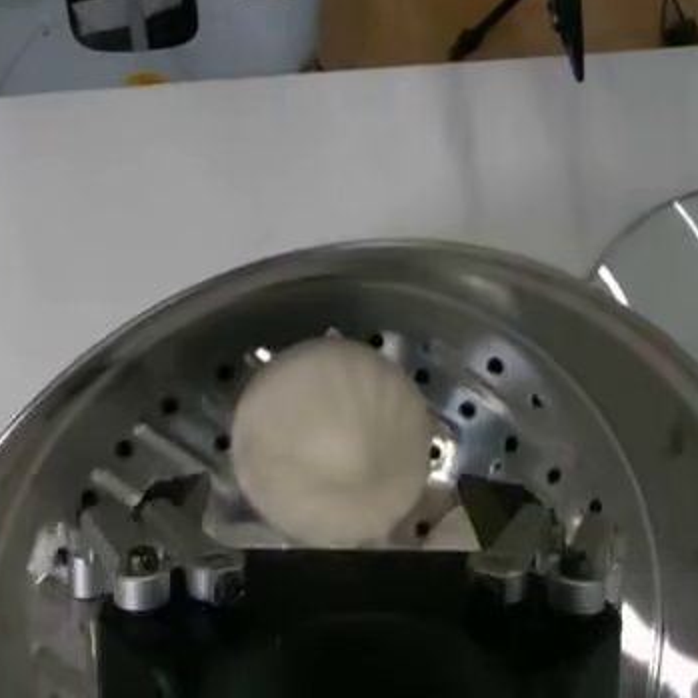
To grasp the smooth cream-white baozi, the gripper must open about 7 cm.
